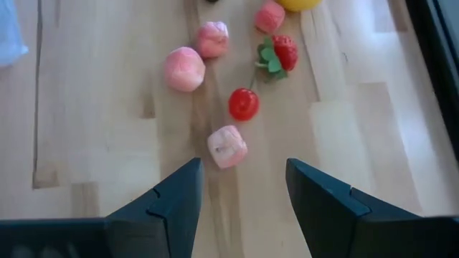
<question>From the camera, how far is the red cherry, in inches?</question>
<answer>7.1 inches</answer>
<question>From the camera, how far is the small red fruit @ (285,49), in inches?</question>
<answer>7.4 inches</answer>
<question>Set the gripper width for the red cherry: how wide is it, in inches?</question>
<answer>0.9 inches</answer>
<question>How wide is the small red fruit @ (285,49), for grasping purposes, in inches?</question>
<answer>0.7 inches</answer>
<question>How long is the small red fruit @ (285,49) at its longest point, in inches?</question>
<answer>1.1 inches</answer>
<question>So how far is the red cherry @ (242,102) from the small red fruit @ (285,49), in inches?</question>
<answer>2.2 inches</answer>
